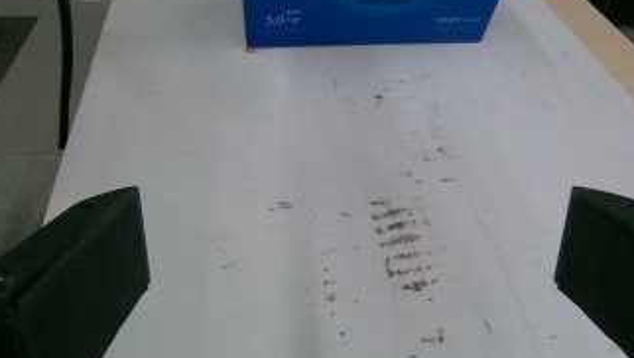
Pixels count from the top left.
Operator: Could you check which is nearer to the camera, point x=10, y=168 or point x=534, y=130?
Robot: Point x=534, y=130 is closer.
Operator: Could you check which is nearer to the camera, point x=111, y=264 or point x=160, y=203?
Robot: Point x=111, y=264 is closer.
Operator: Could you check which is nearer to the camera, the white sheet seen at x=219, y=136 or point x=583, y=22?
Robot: The white sheet seen at x=219, y=136 is closer.
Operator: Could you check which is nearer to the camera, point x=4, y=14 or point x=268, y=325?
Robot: Point x=268, y=325 is closer.
